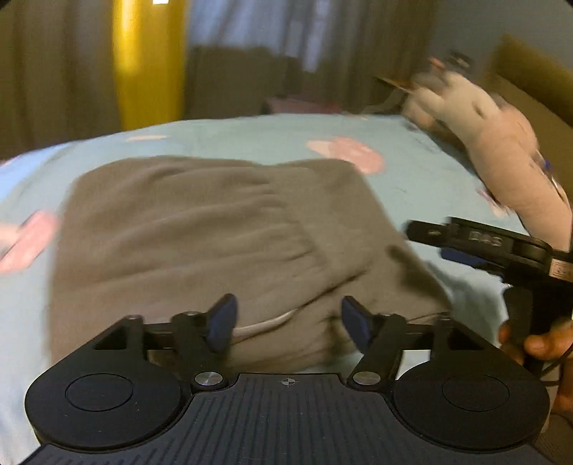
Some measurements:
Operator: what is distance of the point at [396, 72] to the camera
Robot: It's roughly 132.3 centimeters from the lens.
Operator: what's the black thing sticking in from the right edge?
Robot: another gripper
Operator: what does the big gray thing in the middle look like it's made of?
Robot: soft fabric
Operator: Kindly provide the distance between the point at [396, 72] and the light blue bed sheet @ [411, 171].
Robot: They're about 130.6 centimeters apart.
Operator: Depth reading at the point at [511, 162]?
Robot: Looks like 41.1 centimeters.
Operator: How far is the light blue bed sheet @ [411, 171] from me, looking through this camera?
Robot: Close to 45.6 centimeters.
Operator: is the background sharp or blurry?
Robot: pretty blurry
